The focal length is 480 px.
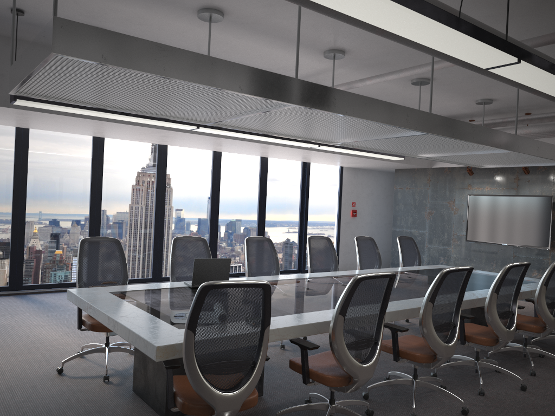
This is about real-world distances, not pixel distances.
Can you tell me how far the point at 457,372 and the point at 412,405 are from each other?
3.64 feet

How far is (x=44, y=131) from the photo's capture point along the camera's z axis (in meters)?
7.58

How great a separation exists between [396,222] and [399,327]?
25.4 feet

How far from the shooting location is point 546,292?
16.2ft

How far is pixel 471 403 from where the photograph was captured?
13.0 feet

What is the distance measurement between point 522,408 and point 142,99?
3894 millimetres

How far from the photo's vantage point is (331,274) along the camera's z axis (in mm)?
5848

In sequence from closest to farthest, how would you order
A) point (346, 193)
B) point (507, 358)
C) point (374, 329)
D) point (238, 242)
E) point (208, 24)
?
point (374, 329)
point (208, 24)
point (507, 358)
point (238, 242)
point (346, 193)

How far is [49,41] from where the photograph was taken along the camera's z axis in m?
2.54

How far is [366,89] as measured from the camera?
719 cm

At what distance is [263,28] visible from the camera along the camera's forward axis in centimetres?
489

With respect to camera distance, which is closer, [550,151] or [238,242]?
[550,151]

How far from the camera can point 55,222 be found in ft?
25.4

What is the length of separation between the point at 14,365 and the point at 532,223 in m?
8.31

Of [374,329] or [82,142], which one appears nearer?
[374,329]

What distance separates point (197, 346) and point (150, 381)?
1252 mm

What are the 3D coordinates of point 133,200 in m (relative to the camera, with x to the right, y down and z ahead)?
(-2.55, -0.14, 8.50)

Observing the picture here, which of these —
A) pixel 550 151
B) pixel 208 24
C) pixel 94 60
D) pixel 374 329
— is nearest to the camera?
pixel 94 60

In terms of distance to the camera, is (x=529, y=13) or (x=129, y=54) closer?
(x=129, y=54)

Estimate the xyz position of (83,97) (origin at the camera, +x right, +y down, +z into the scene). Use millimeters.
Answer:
(-1489, -845, 3683)

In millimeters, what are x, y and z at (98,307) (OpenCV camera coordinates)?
(-1309, 729, 3523)

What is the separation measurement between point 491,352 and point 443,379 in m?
0.93

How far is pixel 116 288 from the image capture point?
4.29 meters
